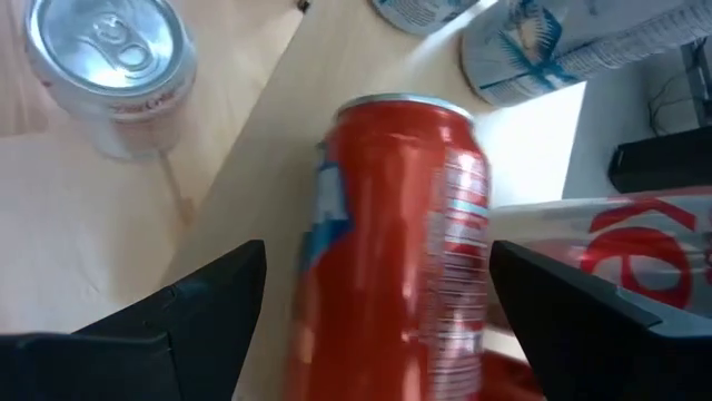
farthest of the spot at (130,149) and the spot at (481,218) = the spot at (130,149)
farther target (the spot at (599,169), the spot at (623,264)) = the spot at (599,169)
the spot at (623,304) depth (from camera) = 6.7 cm
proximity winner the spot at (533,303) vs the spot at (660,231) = the spot at (533,303)
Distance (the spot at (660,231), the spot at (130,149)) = 25.4 cm
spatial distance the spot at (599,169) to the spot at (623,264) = 226.9 cm
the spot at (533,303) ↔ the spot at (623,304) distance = 2.2 cm
